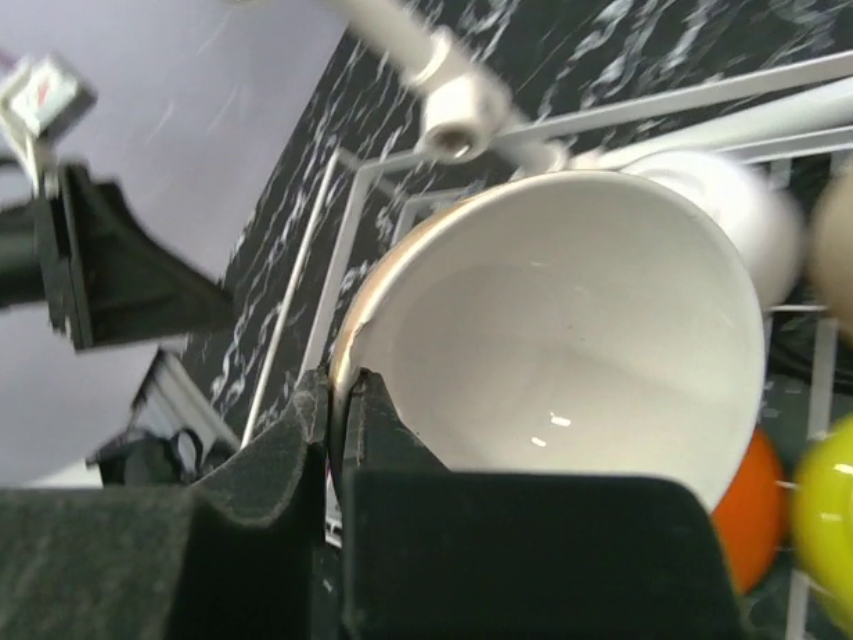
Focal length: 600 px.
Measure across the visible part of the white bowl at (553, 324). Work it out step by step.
Actual span ~ 9.9 cm
Edges: (359, 293), (763, 356)
Span in pixels = sqrt((763 - 359)**2 + (356 - 293)**2) = 409 px
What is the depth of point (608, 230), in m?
0.148
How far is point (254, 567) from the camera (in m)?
0.048
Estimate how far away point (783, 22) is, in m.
0.381
